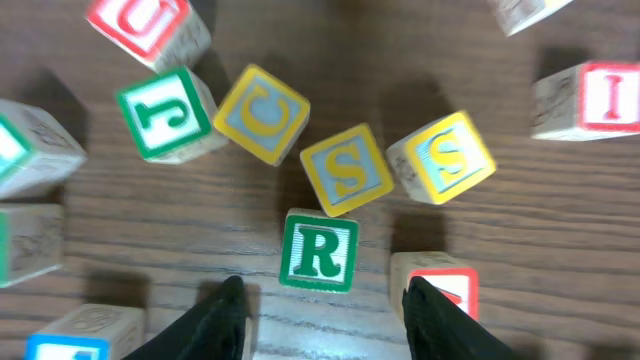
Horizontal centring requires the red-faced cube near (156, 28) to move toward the right.
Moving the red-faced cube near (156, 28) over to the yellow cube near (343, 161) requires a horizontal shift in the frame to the right.
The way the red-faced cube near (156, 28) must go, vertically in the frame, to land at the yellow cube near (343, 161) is down.
